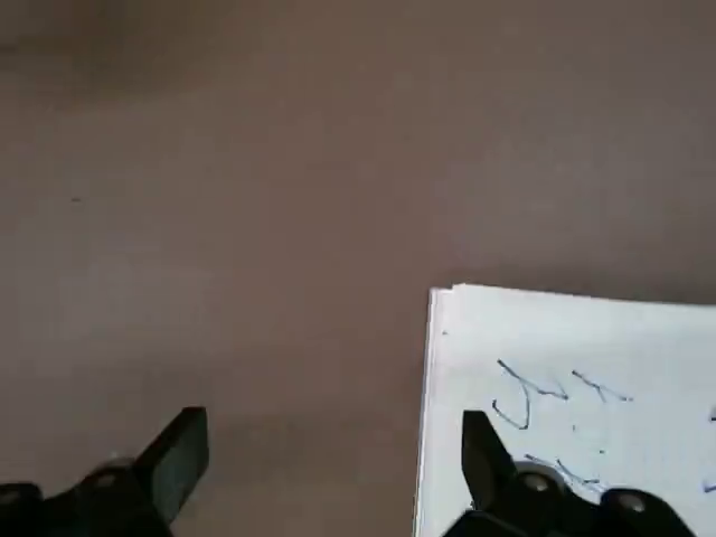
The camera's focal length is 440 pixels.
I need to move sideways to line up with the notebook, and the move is 7 inches right.
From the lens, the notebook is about 13 inches away.
